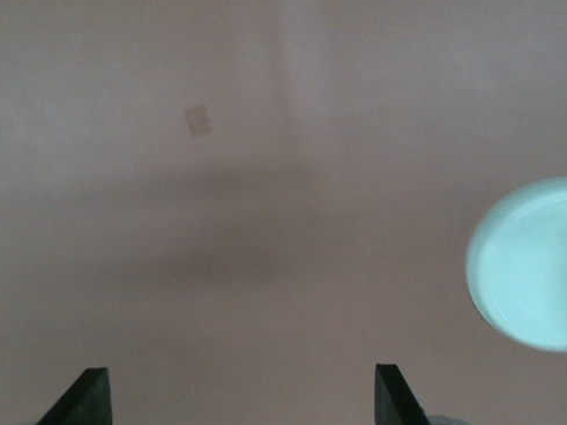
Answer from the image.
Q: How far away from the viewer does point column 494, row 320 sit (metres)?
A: Around 0.467 metres.
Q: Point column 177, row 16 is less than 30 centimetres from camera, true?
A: No.
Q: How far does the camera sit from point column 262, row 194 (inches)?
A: Around 18.8 inches.
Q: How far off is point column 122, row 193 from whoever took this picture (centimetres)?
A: Around 49.5 centimetres.
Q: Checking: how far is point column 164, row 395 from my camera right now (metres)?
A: Around 0.546 metres.
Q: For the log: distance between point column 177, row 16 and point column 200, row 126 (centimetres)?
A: Around 11.2 centimetres.
